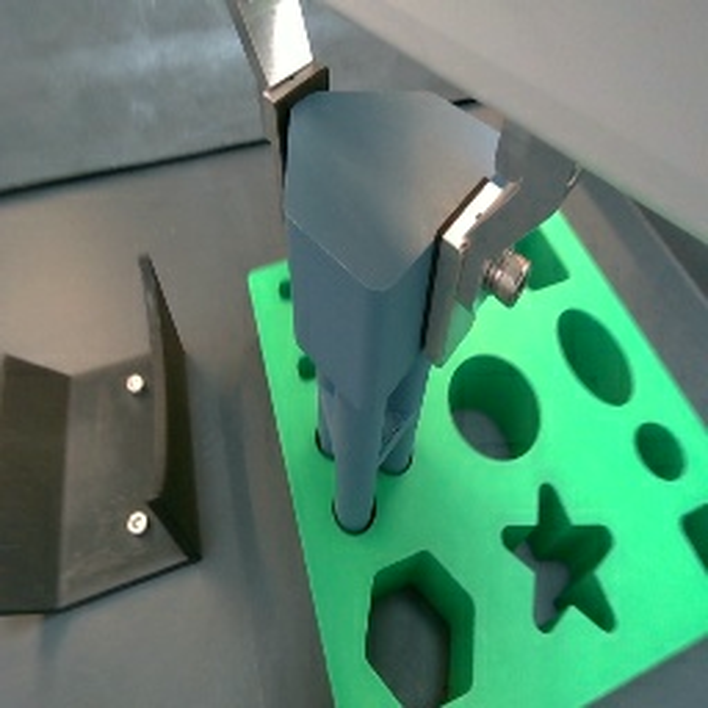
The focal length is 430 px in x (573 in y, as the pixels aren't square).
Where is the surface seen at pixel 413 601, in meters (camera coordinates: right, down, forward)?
(0.038, 0.105, 0.243)

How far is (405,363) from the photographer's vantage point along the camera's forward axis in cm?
14.0

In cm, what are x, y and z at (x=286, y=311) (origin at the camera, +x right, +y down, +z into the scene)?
(-3.8, -2.0, 27.2)

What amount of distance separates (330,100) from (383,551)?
15.1cm

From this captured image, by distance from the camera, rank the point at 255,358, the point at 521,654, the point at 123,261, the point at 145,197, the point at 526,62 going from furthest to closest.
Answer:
the point at 145,197, the point at 123,261, the point at 255,358, the point at 521,654, the point at 526,62

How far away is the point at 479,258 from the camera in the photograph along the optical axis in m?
0.113

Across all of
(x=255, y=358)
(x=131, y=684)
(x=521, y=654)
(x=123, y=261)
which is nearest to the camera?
(x=521, y=654)

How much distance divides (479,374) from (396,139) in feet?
0.549

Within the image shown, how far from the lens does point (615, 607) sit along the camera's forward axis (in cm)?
19.9

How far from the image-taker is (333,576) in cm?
20.2

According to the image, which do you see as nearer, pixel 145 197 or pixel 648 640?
pixel 648 640

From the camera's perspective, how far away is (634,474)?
0.749 ft

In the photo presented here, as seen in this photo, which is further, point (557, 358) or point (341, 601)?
point (557, 358)

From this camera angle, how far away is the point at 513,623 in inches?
7.67

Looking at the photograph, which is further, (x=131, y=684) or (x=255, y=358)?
(x=255, y=358)

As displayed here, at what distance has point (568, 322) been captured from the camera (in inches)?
11.29

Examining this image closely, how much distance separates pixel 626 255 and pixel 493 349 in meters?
0.199

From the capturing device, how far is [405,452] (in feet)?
0.692

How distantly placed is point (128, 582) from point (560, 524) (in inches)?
9.36

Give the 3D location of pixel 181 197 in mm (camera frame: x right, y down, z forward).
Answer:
(-150, -106, 390)

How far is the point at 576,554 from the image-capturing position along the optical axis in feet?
0.783

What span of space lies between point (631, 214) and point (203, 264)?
38.7 centimetres

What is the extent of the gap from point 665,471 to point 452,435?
0.129 metres
